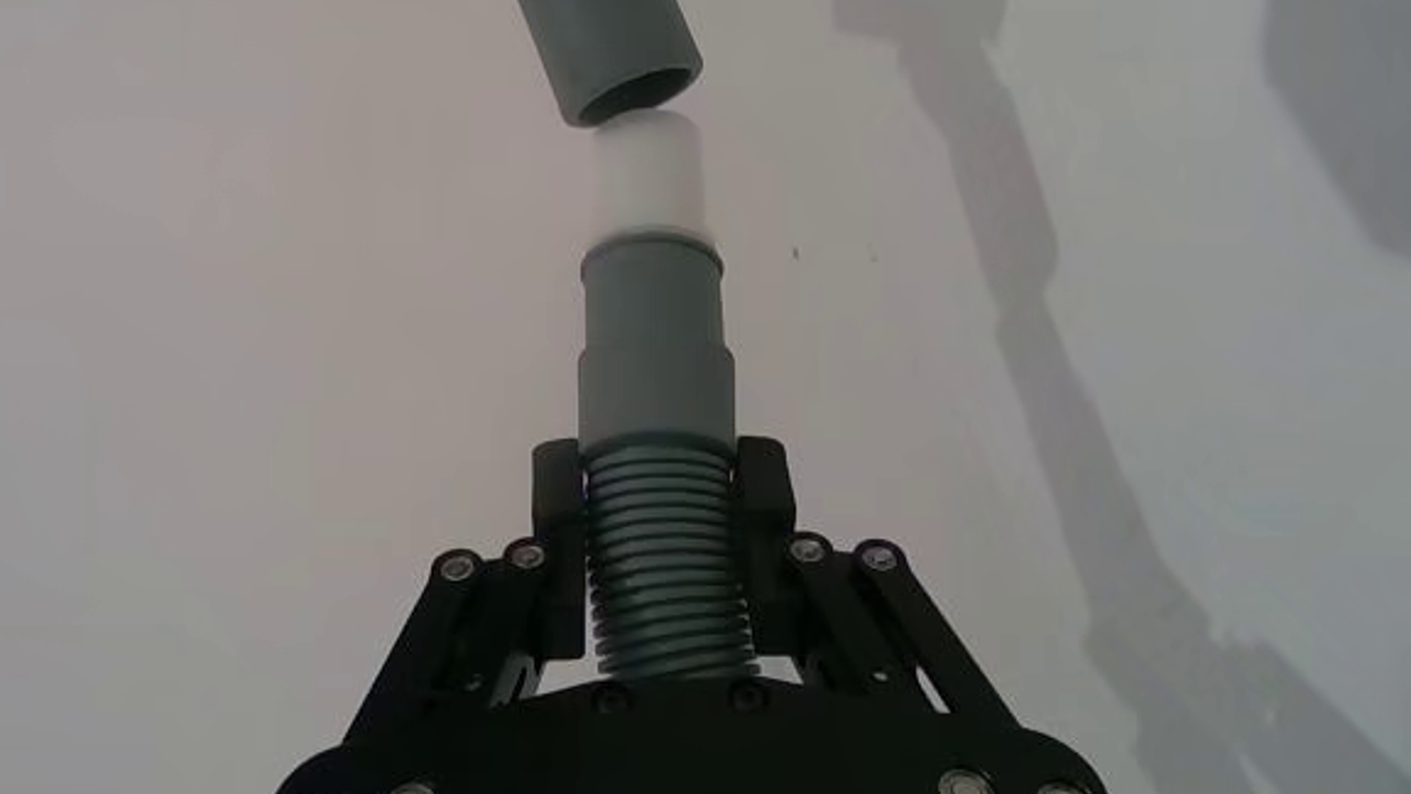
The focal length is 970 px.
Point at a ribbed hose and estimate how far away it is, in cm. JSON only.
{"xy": [662, 562], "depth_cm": 14.4}
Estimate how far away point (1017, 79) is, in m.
0.19
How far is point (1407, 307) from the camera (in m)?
0.14
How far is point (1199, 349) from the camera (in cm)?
16.8
